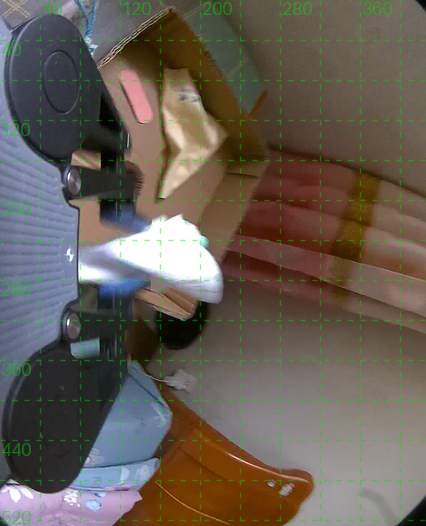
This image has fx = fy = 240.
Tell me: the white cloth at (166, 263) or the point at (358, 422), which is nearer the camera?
Going with the white cloth at (166, 263).
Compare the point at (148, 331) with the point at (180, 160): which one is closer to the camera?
The point at (180, 160) sits closer.
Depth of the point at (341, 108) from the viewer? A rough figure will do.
Looks like 14 inches.
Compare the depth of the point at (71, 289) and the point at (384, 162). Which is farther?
The point at (384, 162) is more distant.
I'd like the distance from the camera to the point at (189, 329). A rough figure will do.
Somewhere near 40 inches.
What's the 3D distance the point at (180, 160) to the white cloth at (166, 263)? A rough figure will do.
approx 7 inches
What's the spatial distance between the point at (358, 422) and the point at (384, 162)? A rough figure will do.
Best guess: 33 inches.
